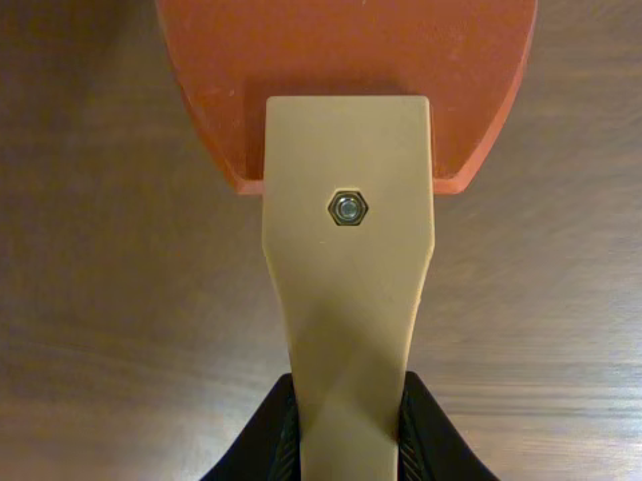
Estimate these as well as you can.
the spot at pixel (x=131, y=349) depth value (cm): 29.0
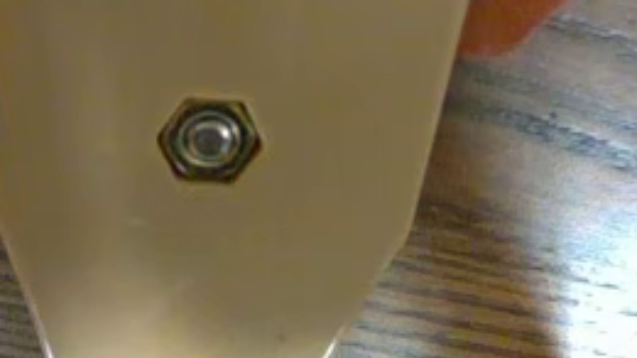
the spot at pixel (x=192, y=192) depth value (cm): 6.1
